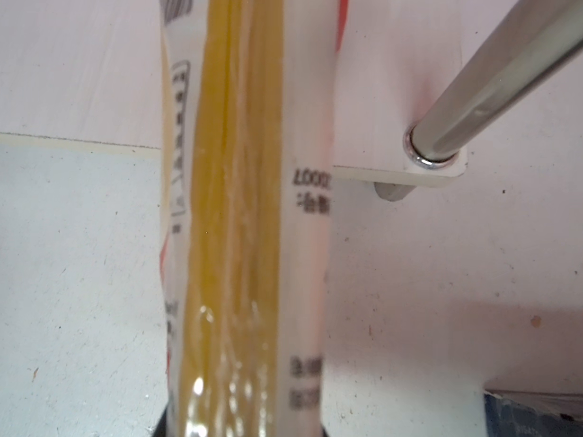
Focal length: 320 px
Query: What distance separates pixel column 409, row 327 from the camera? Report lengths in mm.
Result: That's 246 mm.
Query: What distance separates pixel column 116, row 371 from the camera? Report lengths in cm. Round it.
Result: 22 cm or so.
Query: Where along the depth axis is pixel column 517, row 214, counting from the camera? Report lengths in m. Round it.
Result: It's roughly 0.27 m from the lens.
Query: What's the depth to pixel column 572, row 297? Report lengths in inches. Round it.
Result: Approximately 10 in.
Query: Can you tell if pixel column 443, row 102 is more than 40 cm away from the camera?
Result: No
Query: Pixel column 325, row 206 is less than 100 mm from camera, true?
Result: Yes
